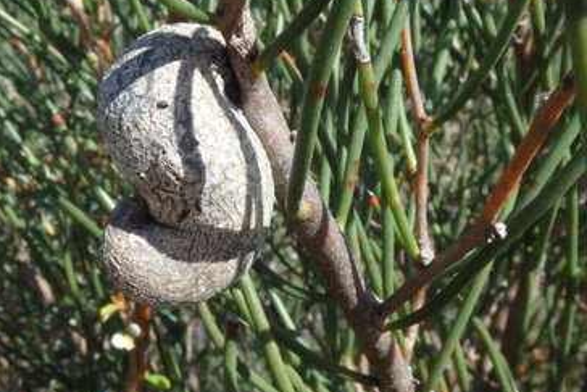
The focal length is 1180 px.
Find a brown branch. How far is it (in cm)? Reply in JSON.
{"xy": [494, 199], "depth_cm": 12.2}
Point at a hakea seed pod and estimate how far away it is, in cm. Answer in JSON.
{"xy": [183, 170], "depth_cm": 12.5}
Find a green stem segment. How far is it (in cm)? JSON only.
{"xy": [512, 15], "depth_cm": 11.7}
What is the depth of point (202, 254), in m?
0.131
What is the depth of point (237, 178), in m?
0.125
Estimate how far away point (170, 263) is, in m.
0.131
